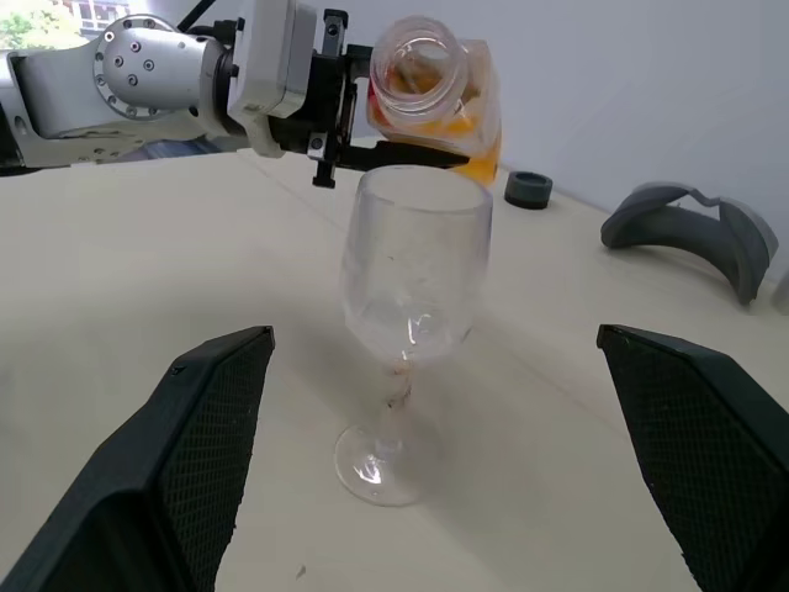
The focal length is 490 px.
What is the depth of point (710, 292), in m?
0.532
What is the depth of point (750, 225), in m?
0.488
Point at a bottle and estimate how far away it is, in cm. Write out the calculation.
Pixel: (434, 83)
Edges: (420, 143), (467, 41)
Span in pixels = √((467 − 420)² + (143 − 41)²) = 112 px
Actual span ≈ 5.1 cm
Distance = focal length × actual span / span in pixels = 490 × 5.1 / 112 = 22.3 cm
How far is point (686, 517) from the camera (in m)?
0.074
